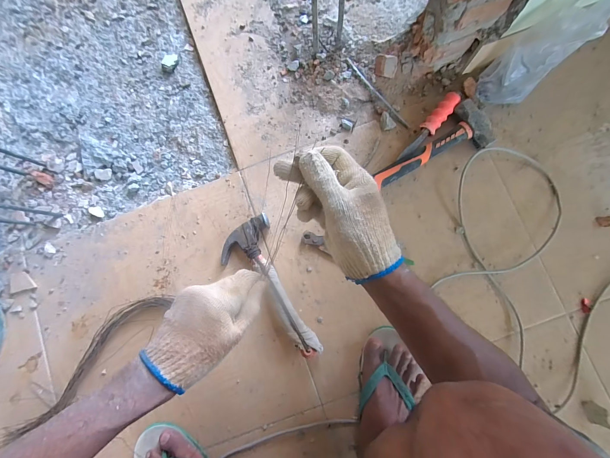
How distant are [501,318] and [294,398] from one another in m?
0.41

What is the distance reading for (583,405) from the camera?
18.75 inches

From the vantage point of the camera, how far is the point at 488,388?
180 mm

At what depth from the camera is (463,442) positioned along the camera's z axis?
0.476 ft

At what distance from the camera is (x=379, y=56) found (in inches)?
22.37

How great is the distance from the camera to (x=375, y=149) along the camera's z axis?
576 mm

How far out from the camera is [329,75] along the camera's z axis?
0.58 metres

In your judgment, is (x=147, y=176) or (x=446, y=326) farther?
(x=147, y=176)

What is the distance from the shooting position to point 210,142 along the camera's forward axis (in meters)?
0.61

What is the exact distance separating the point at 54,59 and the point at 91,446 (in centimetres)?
79.4

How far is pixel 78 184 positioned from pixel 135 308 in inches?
11.59

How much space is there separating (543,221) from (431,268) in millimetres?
218

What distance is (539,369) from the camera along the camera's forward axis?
499 millimetres

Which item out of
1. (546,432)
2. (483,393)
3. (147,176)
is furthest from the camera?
(147,176)

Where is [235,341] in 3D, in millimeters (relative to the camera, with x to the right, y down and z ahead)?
(-76, 124, 308)

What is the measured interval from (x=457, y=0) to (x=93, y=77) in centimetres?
73.5

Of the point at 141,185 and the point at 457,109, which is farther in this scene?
the point at 141,185

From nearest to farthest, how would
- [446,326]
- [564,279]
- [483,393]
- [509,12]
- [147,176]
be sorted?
1. [483,393]
2. [446,326]
3. [509,12]
4. [564,279]
5. [147,176]

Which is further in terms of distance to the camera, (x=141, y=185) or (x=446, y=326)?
(x=141, y=185)

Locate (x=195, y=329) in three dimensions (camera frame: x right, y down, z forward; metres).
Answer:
(-0.111, 0.101, 0.282)

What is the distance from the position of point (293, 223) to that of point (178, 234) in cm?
24.3

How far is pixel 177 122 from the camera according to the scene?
0.62 metres

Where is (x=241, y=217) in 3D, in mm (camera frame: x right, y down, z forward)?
(-133, -24, 582)
